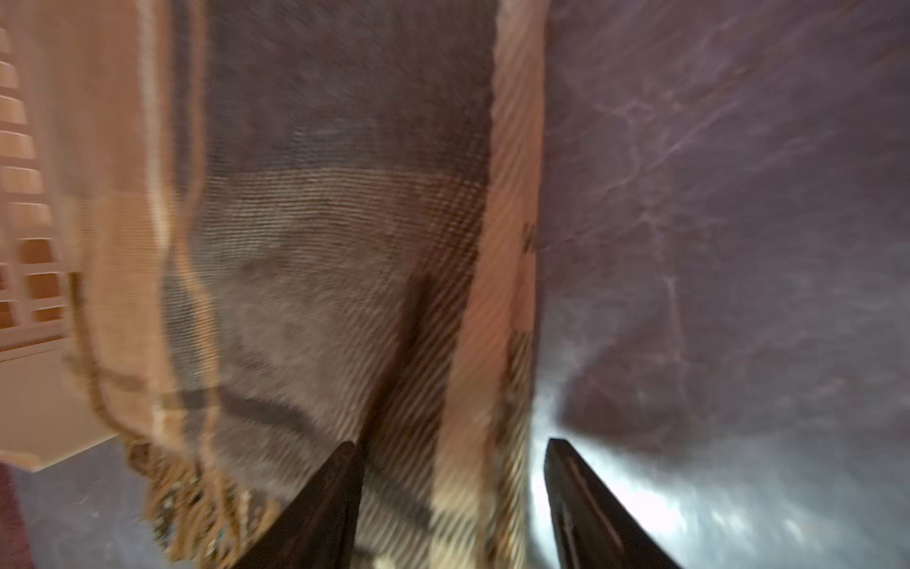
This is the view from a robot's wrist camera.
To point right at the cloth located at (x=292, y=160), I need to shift 49 millimetres left and 75 millimetres up.
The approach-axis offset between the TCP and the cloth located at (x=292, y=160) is 40 millimetres.
